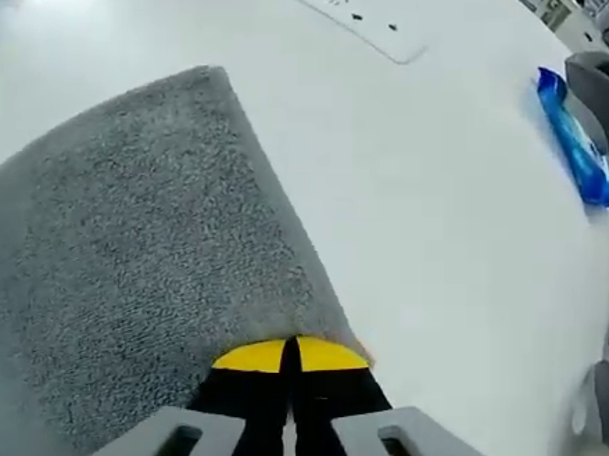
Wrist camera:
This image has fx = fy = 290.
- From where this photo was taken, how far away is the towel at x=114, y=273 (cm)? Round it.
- roughly 11 cm
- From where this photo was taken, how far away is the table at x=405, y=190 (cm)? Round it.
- roughly 16 cm
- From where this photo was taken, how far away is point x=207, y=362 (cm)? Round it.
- roughly 11 cm
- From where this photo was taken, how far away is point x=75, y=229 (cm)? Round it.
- roughly 11 cm
